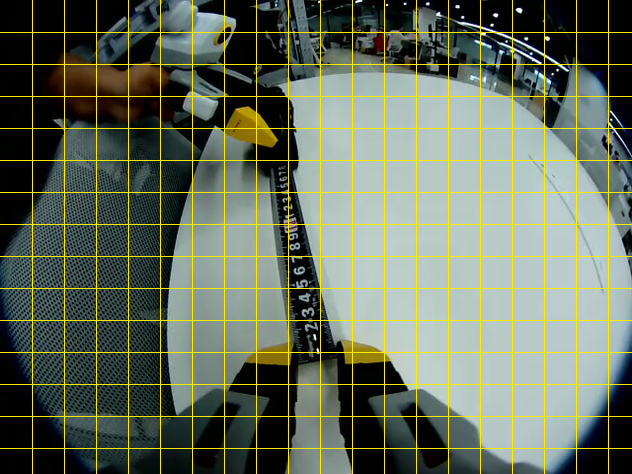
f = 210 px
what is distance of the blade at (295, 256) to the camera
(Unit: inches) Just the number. 6.0
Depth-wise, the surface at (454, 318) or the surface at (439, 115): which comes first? surface at (454, 318)
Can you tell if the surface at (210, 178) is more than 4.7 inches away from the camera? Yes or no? Yes.
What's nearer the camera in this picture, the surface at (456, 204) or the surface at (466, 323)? surface at (466, 323)
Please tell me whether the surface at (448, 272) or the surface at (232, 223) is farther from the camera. surface at (232, 223)
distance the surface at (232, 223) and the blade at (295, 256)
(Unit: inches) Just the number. 3.2
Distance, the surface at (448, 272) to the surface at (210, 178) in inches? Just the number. 11.2
